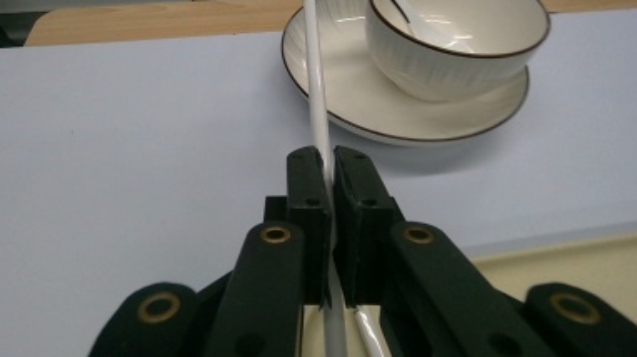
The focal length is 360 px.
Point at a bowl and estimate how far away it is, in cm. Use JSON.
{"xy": [491, 17], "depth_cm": 25.5}
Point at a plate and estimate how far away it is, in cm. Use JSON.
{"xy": [397, 119], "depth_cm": 25.8}
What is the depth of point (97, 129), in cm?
25.8
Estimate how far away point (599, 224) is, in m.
0.22
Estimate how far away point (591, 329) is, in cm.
5.3
